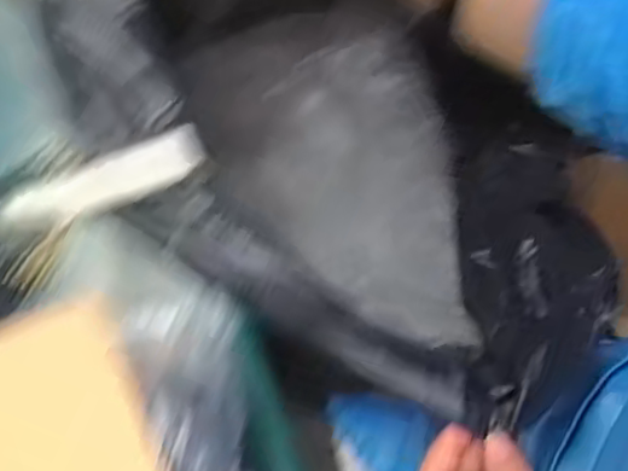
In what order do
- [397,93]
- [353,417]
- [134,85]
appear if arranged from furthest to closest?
1. [397,93]
2. [353,417]
3. [134,85]

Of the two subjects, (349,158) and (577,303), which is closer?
(577,303)

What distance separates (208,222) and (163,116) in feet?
0.218

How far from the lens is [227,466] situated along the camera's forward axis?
316 mm

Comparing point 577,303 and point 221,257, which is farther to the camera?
point 577,303

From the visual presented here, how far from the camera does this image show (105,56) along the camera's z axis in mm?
459

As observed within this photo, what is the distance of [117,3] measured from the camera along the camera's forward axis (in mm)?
467

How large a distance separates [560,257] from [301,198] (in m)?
0.444

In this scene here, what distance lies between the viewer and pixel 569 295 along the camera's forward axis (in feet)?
1.583

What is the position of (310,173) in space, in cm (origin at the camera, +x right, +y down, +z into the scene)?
(-0.3, -6.5, 88.6)

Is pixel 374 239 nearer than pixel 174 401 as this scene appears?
No

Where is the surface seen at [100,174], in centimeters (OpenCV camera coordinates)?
(-10.8, -3.1, 43.6)

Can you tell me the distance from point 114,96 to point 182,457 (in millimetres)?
227

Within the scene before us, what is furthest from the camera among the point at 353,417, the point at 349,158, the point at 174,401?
the point at 349,158

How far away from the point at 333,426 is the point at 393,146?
12.76 inches

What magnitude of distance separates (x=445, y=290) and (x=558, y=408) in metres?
0.342

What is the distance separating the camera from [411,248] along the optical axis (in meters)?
0.840

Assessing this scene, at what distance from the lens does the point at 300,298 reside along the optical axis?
16.26 inches

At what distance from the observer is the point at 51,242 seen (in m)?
0.420

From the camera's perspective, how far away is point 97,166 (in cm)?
43.9

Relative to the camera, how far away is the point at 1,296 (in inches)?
16.04

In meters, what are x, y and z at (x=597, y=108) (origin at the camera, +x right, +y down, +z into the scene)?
(0.162, -0.073, 0.480)
